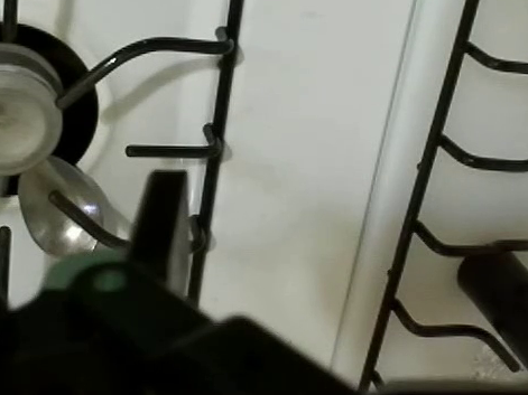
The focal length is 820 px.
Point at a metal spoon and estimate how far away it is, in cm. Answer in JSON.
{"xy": [73, 220], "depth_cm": 43.5}
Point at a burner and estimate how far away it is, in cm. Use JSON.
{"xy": [18, 72], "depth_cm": 41.7}
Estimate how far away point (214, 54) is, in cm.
43.4
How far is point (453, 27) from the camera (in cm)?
44.2
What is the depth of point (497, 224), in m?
0.50
